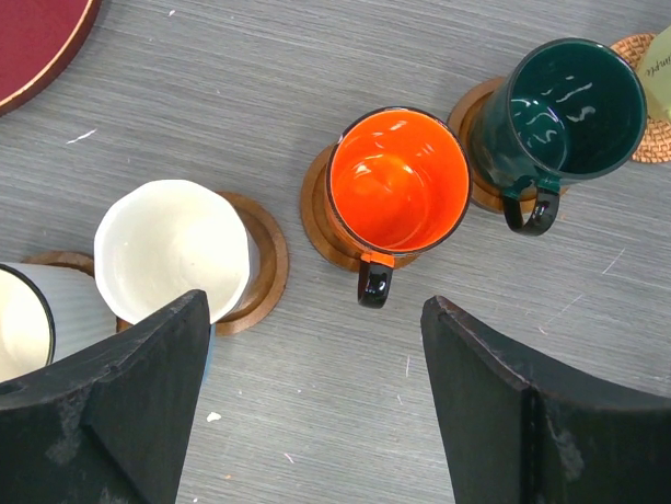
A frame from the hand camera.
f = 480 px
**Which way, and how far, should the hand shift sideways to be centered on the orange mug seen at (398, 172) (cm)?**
right: 6.1

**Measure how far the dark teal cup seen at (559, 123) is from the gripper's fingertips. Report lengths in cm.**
30.2

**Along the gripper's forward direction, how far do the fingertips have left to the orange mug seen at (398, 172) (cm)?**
19.5

